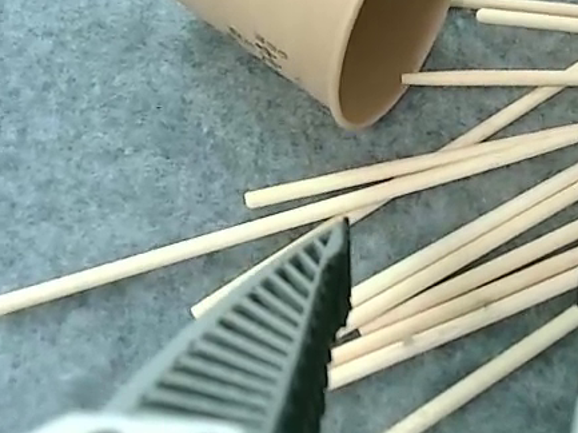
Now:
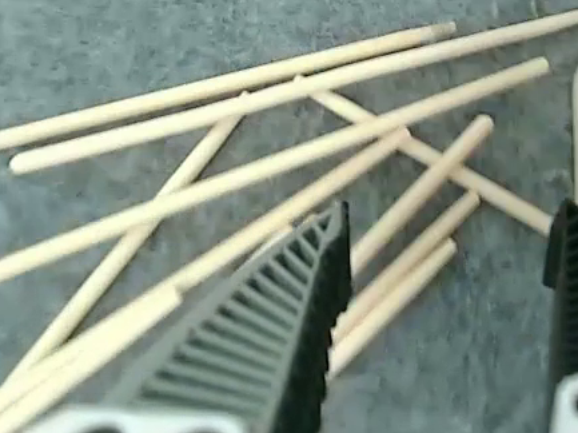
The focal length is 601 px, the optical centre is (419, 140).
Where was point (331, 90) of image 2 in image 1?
out of view
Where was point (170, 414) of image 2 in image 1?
on the gripper
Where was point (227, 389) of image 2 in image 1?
on the gripper
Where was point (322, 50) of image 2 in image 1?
out of view
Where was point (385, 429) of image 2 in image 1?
out of view
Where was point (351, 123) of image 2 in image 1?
out of view
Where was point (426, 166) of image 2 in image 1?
out of view
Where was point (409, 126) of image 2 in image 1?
out of view
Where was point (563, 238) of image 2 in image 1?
on the gripper
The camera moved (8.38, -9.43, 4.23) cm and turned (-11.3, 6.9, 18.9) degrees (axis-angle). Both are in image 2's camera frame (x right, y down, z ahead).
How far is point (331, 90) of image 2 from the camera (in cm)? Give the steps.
In image 1: out of view, so can't triangulate
Estimated depth: about 19.0 cm
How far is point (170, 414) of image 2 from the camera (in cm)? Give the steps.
In image 1: it moves with the camera, so can't triangulate
Estimated depth: about 7.5 cm
